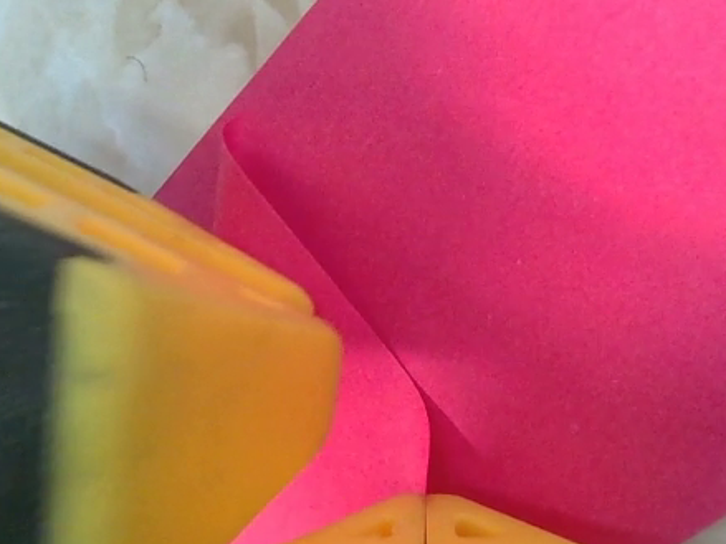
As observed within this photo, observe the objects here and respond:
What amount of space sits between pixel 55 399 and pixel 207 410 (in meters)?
0.015

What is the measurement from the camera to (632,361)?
81mm

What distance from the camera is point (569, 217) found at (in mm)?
85

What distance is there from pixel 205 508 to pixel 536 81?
0.222ft

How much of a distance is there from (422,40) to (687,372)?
0.198 feet

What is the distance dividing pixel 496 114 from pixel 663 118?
0.074 ft

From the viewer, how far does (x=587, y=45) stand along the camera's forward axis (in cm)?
8.5

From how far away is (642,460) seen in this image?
0.079 m

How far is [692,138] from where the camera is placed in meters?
0.078

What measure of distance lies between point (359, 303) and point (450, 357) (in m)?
0.017

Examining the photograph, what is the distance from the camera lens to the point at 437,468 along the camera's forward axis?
0.304 ft

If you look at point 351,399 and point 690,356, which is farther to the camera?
point 351,399

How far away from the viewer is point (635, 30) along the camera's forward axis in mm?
82

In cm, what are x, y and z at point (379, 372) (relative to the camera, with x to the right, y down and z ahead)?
(0.3, 1.5, 9.8)

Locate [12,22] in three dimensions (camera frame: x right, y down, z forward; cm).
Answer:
(-7.5, -5.4, 14.7)

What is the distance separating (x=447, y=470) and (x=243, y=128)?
0.065 metres

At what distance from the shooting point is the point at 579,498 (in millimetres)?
83

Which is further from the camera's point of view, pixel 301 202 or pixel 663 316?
pixel 301 202

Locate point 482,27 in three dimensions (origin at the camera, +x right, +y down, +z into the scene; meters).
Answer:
(0.017, -0.035, 0.093)

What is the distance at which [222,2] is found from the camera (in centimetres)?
11.8

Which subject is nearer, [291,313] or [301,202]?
[291,313]
